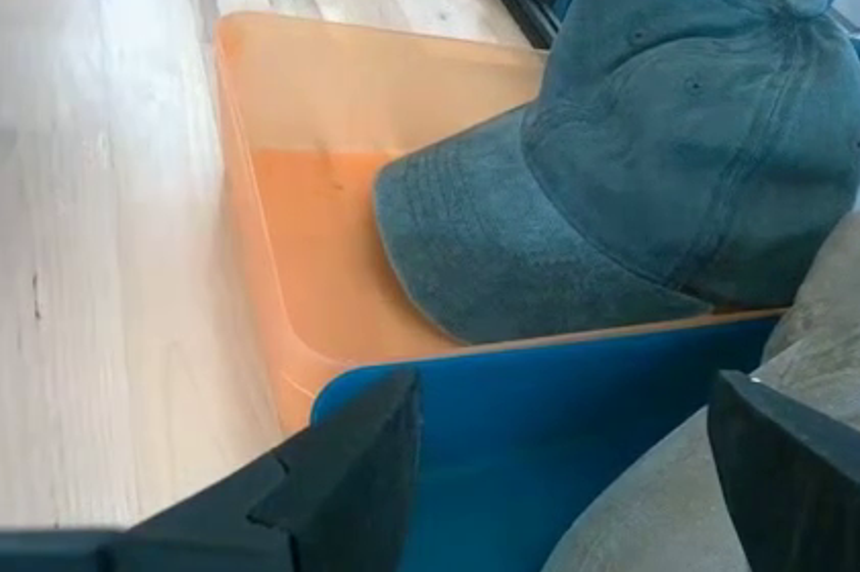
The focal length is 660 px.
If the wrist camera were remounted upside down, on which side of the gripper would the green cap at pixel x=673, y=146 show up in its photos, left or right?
Left
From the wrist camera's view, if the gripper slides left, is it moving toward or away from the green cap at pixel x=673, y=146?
Away from
